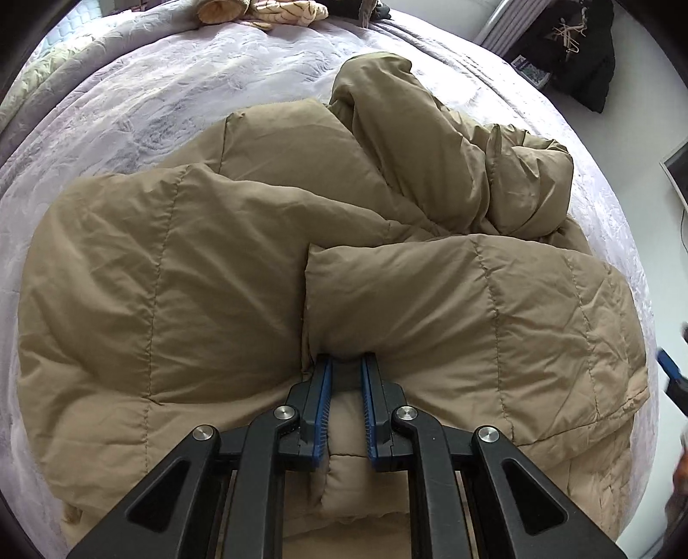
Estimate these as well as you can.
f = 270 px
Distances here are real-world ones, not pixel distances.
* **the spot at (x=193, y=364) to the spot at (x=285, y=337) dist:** 36mm.
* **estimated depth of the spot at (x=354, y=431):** 87mm.
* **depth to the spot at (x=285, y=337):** 97mm.
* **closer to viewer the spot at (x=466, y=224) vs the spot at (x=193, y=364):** The spot at (x=193, y=364).
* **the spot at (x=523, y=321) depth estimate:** 107mm.
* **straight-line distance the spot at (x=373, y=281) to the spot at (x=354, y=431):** 57mm.
